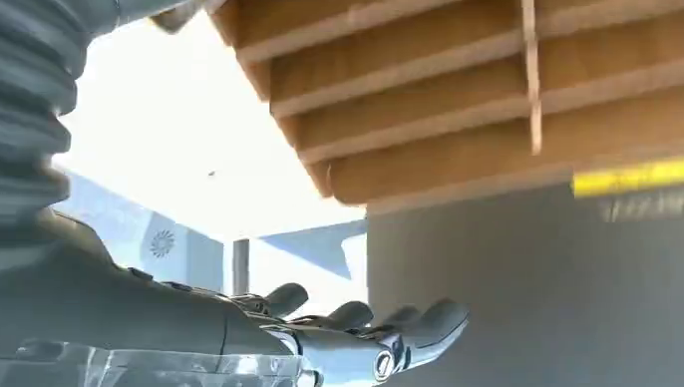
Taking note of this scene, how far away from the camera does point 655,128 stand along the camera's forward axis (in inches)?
6.68

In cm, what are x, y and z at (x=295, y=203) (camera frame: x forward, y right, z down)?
(56.7, -6.0, 1.4)

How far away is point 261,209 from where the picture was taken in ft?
1.898

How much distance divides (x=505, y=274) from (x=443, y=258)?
3.9cm

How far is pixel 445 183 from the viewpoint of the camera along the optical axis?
188 millimetres

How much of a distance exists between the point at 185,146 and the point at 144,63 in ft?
0.404

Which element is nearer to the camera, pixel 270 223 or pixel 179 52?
pixel 179 52

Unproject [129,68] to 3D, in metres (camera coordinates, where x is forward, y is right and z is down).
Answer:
(0.306, -0.147, -0.086)

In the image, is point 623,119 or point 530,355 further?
point 530,355

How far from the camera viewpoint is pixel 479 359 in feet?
0.773

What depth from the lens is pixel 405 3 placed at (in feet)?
0.491

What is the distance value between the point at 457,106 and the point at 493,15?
0.113ft

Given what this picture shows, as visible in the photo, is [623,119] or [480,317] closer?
[623,119]

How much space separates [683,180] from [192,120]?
365mm

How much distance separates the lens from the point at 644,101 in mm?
175

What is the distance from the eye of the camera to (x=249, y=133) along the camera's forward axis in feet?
1.323

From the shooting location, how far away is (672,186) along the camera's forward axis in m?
0.260

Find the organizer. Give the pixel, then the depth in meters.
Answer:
(533, 87), 0.159 meters
